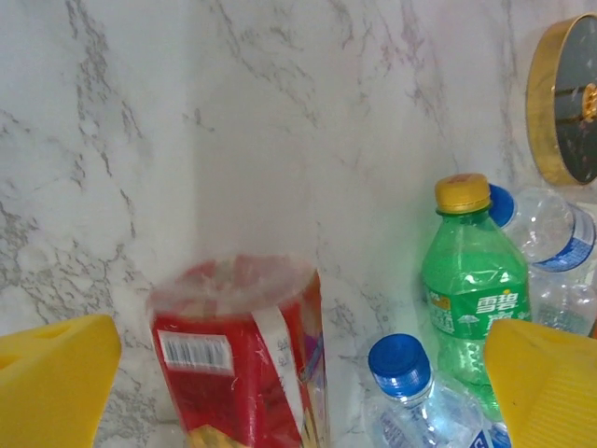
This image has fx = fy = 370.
Using top-left origin pixel coordinates, which of the green bottle near [476, 273] or the yellow cap near [461, 193] has the minimum vertical coordinate?
A) the green bottle
B) the yellow cap
B)

If arms enter from the left and right edges of the photo and the nearer arm always does the grasp, should the right arm take the green bottle near [476, 273]?
A) yes
B) no
A)

